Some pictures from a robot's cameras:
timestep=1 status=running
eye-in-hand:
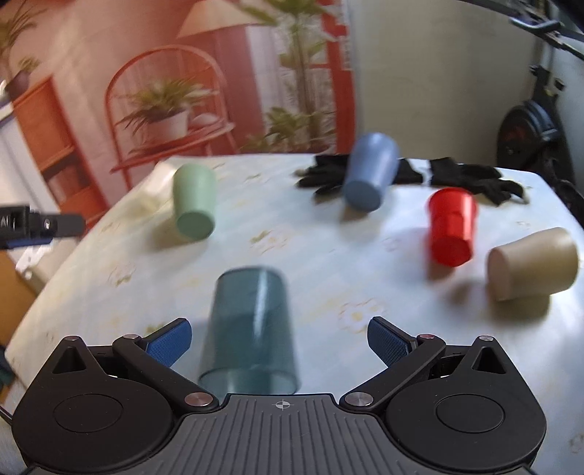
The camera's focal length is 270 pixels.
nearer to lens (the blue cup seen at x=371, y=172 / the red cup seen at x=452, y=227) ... the red cup
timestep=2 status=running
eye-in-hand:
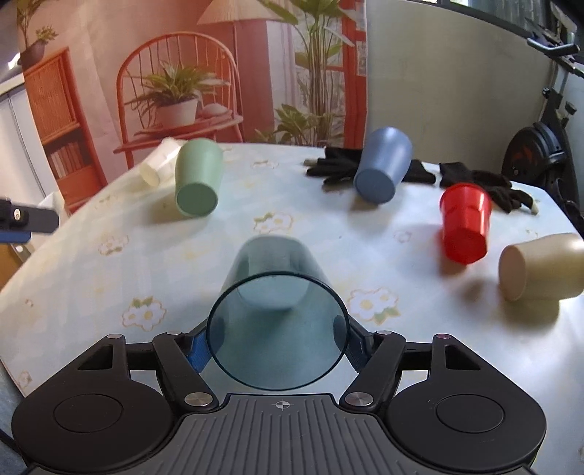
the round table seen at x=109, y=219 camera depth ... 332 mm
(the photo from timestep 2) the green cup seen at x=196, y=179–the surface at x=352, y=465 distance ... 296 mm
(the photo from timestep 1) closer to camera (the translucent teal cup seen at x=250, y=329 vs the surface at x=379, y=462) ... the surface at x=379, y=462
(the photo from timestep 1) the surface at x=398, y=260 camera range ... 265 mm
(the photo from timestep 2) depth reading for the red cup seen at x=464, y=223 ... 205 mm
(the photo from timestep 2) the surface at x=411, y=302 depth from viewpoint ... 205 mm
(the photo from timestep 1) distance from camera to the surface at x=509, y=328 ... 180 mm
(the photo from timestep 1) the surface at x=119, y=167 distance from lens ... 761 mm
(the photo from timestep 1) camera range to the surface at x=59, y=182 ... 666 mm
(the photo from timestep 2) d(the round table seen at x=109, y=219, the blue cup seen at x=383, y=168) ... 370 mm
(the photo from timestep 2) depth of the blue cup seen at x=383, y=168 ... 281 mm
